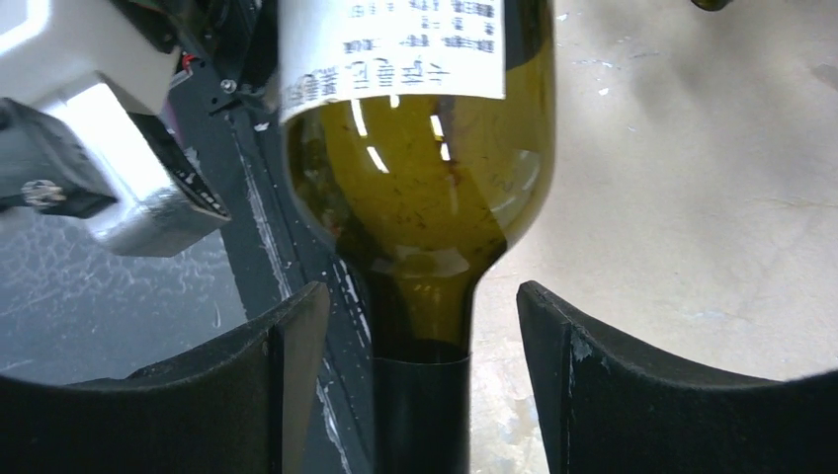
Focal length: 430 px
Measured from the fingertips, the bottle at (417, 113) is 0.070 m away.
